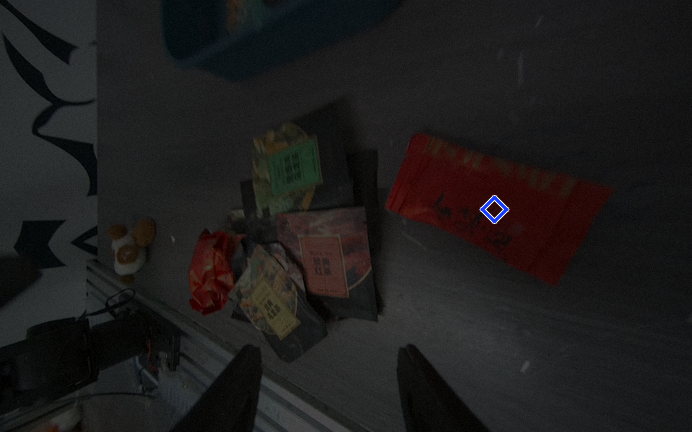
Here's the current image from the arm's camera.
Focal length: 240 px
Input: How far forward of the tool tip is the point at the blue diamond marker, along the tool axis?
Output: 6.9 centimeters
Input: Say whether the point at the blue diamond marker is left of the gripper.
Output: nope
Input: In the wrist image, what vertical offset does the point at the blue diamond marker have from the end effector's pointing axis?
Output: up by 2.7 centimeters
